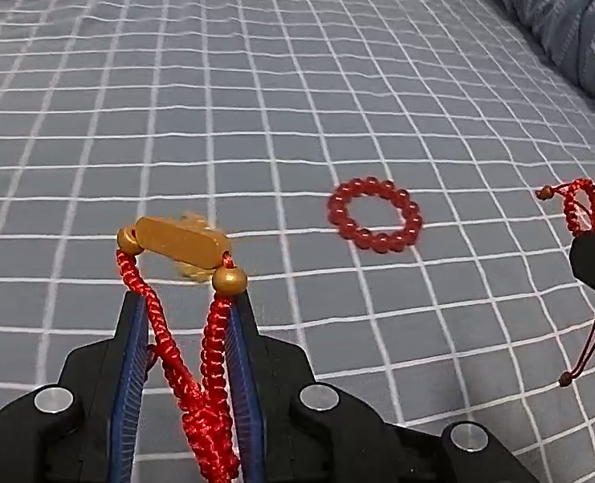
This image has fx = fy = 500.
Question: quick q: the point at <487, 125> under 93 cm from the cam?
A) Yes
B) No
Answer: A

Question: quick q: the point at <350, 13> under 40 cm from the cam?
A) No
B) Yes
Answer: A

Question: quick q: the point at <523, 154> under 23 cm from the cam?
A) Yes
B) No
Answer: B

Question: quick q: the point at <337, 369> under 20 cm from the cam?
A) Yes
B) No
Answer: B

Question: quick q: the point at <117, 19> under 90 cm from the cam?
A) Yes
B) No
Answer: A

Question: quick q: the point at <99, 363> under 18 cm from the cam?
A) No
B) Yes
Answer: B

